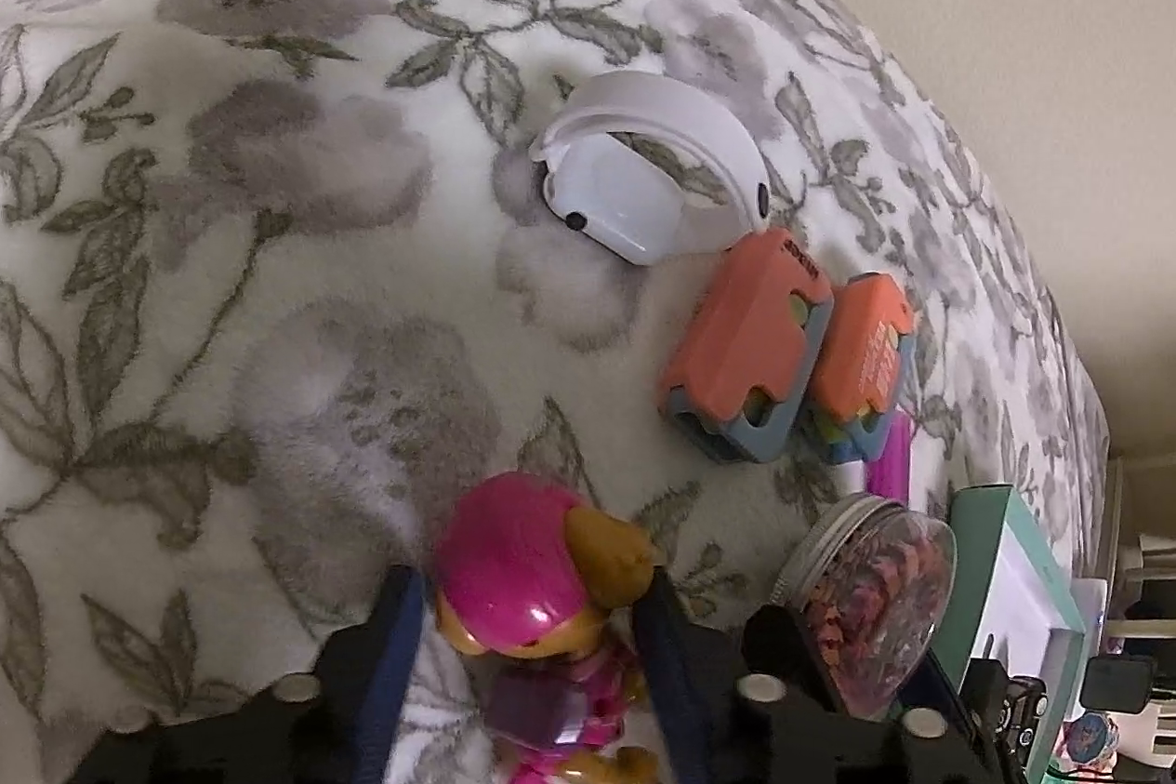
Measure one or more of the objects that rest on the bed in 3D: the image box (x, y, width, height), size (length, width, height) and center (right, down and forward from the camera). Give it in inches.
1. white wristband: [530, 71, 240, 194]; [2.9, 1.4, 1.7]; [1.0, -2.2, 5.7] in

